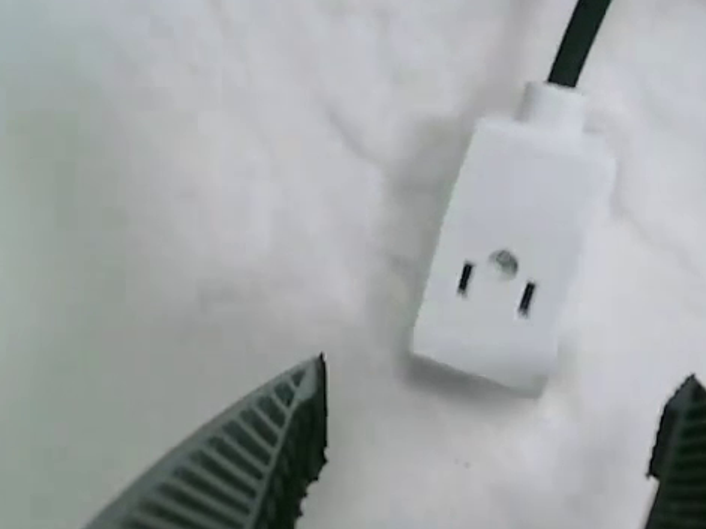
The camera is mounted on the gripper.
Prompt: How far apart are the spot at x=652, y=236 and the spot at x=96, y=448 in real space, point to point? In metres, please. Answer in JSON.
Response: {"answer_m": 0.135}

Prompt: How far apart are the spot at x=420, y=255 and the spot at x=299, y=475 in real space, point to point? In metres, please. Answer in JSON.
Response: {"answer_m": 0.050}

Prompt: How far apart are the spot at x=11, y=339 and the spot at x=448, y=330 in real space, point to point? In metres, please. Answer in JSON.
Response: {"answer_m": 0.107}

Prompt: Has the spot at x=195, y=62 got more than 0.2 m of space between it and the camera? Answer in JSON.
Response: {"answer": false}

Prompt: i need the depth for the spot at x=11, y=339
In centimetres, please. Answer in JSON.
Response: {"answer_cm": 16.6}

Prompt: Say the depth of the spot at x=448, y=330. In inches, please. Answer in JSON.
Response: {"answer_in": 5.2}

